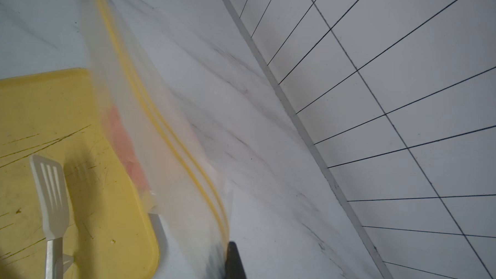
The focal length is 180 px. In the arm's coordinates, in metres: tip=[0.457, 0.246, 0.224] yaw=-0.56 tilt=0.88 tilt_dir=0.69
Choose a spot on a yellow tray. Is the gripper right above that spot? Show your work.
Yellow tray: pixel (30, 114)
Spot straight below the gripper: (176, 231)
Offset right in the image ≈ -0.210 m
Offset up in the image ≈ 0.140 m
Image right, in the arm's axes = (cos(yaw), sin(yaw)) = (cos(-0.56), sin(-0.56)) = (0.847, -0.531)
Image up, in the arm's axes = (-sin(yaw), cos(yaw)) = (0.531, 0.847)
Move = offset right × image right + offset up × image up = -0.210 × (0.847, -0.531) + 0.140 × (0.531, 0.847) = (-0.104, 0.230) m
New position = tip + move = (0.457, 0.246) + (-0.104, 0.230) = (0.353, 0.476) m
Length of the move = √((-0.104)² + 0.230²) = 0.252 m
Lined up (within 0.02 m)? 0.252 ≥ 0.02, so no
